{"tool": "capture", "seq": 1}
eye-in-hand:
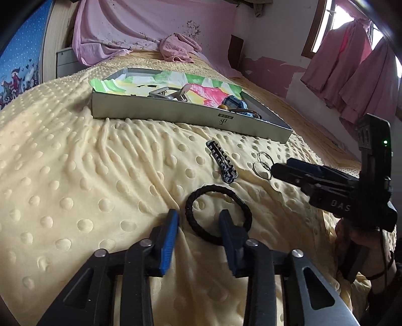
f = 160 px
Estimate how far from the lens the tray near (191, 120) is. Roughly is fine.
20 centimeters
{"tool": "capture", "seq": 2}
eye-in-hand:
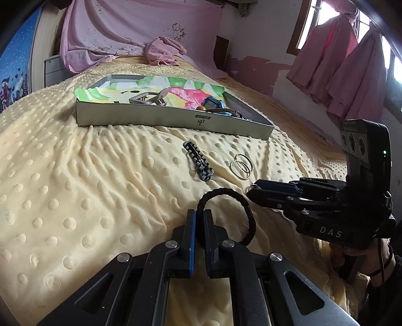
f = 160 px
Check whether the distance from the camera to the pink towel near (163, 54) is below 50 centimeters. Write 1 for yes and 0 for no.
0
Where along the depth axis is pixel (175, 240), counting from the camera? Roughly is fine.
8 centimeters
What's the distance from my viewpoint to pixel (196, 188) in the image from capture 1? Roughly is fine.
13 centimeters
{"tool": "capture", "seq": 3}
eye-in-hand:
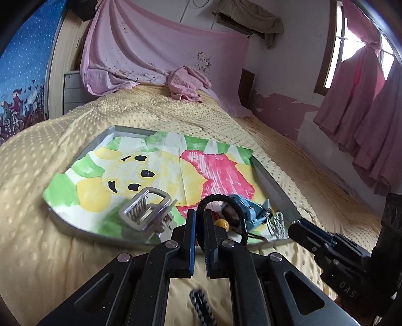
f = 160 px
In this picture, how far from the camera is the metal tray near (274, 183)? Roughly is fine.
30 centimeters
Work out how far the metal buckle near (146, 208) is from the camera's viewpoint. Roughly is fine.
16 centimeters
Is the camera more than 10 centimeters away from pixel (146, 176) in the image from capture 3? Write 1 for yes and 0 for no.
1
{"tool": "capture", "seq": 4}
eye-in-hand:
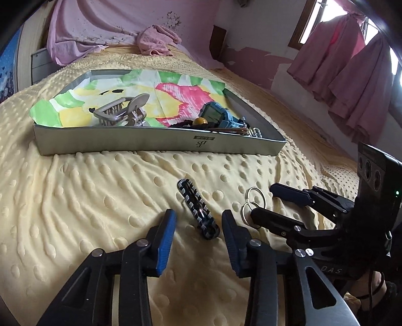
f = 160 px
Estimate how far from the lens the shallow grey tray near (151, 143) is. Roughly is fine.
14 centimeters
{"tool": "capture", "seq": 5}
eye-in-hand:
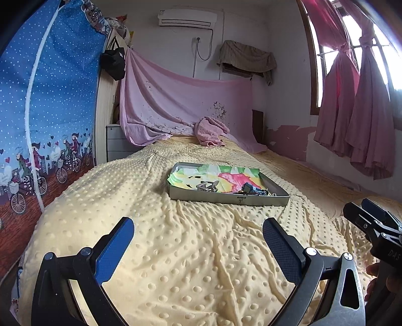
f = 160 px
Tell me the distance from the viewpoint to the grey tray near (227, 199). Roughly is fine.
38 centimeters
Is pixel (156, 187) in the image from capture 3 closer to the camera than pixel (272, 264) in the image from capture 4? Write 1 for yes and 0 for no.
0
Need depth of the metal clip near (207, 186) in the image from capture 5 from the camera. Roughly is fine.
42 centimeters
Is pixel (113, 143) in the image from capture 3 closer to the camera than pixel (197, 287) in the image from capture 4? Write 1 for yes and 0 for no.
0
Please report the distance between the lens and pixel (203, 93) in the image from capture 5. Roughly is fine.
174 centimeters
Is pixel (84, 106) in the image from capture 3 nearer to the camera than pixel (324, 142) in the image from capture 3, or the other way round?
pixel (84, 106) in the image from capture 3
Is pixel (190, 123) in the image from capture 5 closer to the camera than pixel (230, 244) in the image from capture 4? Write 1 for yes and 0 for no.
0
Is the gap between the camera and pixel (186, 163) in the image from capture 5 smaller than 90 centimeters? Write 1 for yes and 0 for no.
1
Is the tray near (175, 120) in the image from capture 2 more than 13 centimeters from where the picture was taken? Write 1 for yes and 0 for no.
1
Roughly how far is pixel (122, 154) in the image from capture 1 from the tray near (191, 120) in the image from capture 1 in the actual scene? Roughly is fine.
11 centimeters
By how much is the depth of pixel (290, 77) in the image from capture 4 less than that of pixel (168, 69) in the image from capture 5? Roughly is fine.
74 centimeters
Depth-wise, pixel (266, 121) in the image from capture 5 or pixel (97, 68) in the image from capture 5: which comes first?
pixel (97, 68) in the image from capture 5
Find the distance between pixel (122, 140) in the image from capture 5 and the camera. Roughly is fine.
139 centimeters
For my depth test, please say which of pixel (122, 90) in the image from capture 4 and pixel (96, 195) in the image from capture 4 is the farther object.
pixel (122, 90) in the image from capture 4
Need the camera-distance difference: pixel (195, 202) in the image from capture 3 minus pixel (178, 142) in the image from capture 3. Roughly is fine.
-10 centimeters
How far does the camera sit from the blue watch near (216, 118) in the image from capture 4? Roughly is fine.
19 centimeters
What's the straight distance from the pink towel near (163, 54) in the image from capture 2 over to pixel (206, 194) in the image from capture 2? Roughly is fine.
125 centimeters
